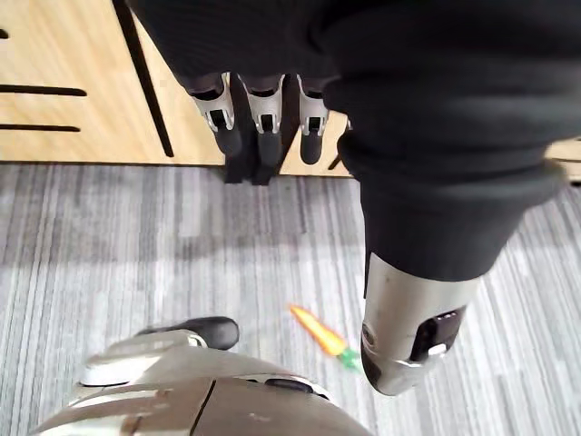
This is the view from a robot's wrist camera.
Input: distance camera the spot at (229, 257)
I need it in m.
Output: The depth is 0.620 metres.
Input: In the actual world, the spot at (254, 421) is how far from the spot at (36, 296) (m)?
Output: About 0.603 metres apart.
Input: How far is the spot at (141, 213) located from the spot at (88, 155) (m)?
Output: About 0.144 metres.
